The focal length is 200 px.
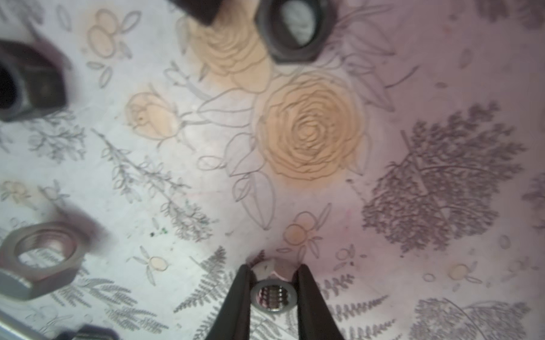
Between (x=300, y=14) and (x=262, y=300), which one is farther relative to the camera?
(x=262, y=300)

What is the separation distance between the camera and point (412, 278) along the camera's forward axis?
0.100 m

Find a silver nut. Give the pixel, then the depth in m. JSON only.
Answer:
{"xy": [272, 295], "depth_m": 0.095}

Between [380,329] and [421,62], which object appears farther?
[380,329]

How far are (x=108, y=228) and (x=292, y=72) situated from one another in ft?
0.332

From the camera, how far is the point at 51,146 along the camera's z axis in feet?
0.262

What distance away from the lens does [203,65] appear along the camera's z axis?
0.068 metres

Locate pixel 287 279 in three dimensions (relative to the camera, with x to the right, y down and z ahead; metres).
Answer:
(0.007, 0.047, 0.095)

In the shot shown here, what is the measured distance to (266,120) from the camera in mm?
74

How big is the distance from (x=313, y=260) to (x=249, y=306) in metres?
0.034

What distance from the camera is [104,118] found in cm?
7.5

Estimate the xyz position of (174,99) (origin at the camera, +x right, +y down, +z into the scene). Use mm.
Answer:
(-35, -24, 72)

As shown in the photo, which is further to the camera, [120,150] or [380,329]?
[380,329]

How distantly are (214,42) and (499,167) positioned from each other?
11.6 cm

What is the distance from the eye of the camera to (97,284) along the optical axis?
106 millimetres

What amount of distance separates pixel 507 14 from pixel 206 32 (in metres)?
0.095

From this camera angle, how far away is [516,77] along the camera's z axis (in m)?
0.067

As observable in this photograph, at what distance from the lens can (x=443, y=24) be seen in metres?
0.062
